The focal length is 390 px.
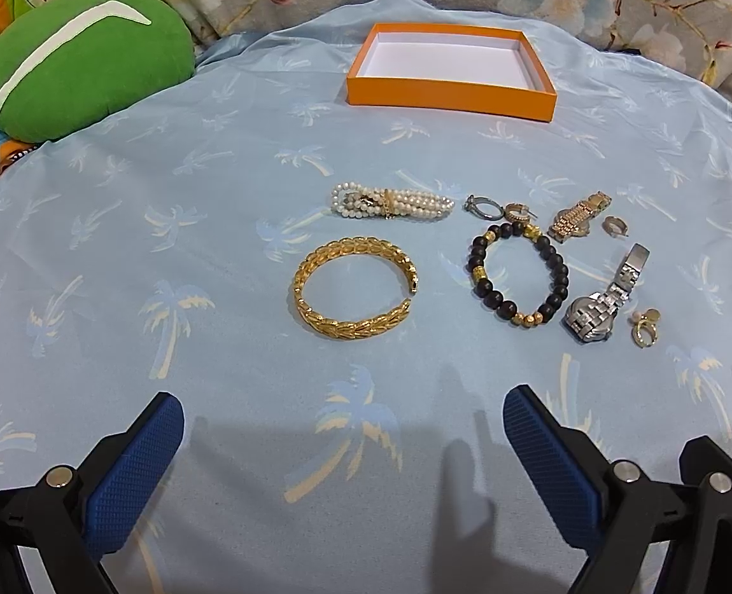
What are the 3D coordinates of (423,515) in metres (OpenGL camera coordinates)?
(0.020, -0.073, -0.115)

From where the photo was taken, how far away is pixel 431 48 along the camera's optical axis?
1.444 feet

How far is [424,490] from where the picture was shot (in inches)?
4.75

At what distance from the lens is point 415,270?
18.6cm

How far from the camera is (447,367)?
0.506 ft

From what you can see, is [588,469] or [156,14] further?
[156,14]

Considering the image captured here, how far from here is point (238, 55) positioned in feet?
1.60

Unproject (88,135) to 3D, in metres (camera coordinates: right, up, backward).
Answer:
(-0.335, 0.195, -0.357)

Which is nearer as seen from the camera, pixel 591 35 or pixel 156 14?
pixel 156 14

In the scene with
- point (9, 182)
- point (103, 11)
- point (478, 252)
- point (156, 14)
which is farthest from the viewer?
point (156, 14)

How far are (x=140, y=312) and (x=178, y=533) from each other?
11.2cm

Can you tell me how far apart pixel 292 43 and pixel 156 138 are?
282 mm

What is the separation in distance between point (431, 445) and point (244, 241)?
146 mm

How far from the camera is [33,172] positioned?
30.2 cm

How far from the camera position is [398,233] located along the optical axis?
212mm

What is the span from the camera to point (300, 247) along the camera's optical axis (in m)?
0.20

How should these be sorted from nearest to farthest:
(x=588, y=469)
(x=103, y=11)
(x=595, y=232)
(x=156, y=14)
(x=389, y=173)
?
(x=588, y=469), (x=595, y=232), (x=389, y=173), (x=103, y=11), (x=156, y=14)

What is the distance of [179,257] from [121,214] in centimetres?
8.4

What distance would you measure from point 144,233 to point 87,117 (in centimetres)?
34.4

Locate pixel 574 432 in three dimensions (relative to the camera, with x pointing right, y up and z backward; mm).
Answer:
(53, -35, -85)

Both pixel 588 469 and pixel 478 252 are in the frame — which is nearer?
pixel 588 469

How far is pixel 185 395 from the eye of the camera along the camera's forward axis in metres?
0.14

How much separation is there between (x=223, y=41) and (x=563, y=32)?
53.9 centimetres
